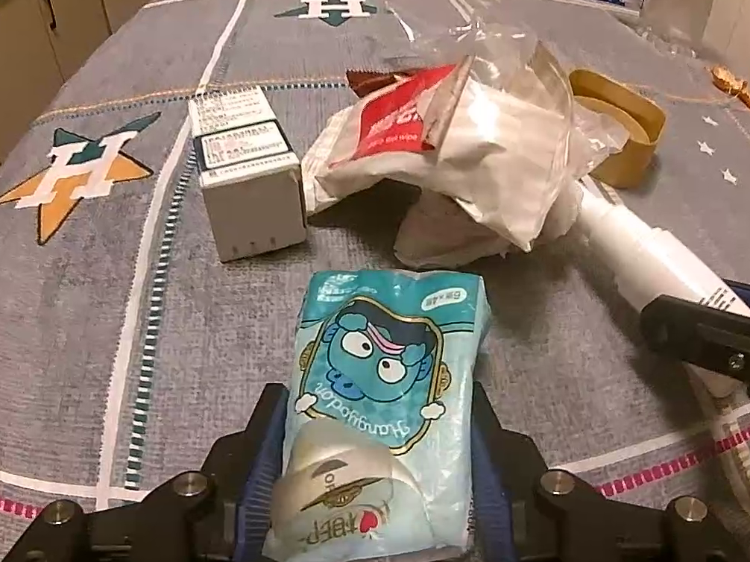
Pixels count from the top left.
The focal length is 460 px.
Suppose the light-blue tissue pack and the bottle seen at (648, 263) were shifted, keeping their distances from the camera, so it looked straight through both. Which would be in front, the bottle seen at (648, 263) or the light-blue tissue pack? -> the light-blue tissue pack
Dragging a cursor across the photo from the right edge to the left edge, which would it pass first, the light-blue tissue pack or the bottle seen at (648, 263)? -> the bottle
If I want a cropped picture showing the bottle seen at (648, 263) without the light-blue tissue pack, should I cut from the left or right side? -> left
Hooking the white box seen at (251, 182) and towing it rightward across the picture would take it which way, toward the centre or away from the centre? -> toward the centre
If the robot grabbed at the view's centre and missed the white box seen at (251, 182), which way should the next attempt move, left or right? -> left
